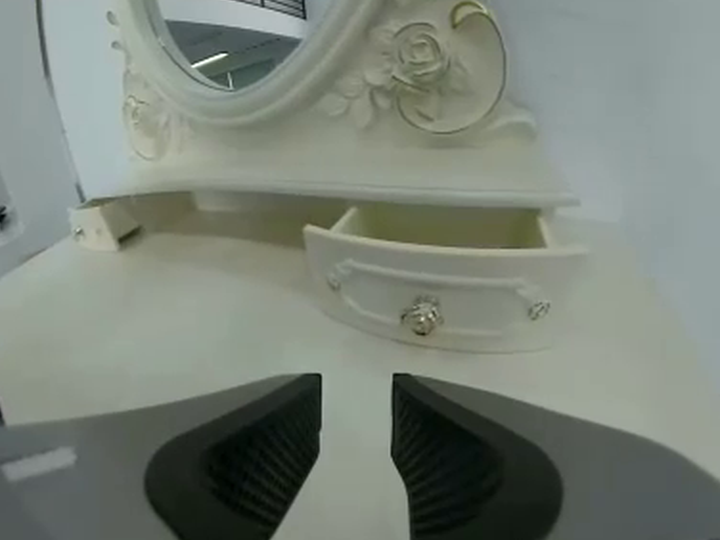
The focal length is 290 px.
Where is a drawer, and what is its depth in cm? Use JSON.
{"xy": [426, 276], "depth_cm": 15.6}
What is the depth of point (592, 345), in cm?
16.2
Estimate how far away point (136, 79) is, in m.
0.405
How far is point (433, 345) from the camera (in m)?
0.183
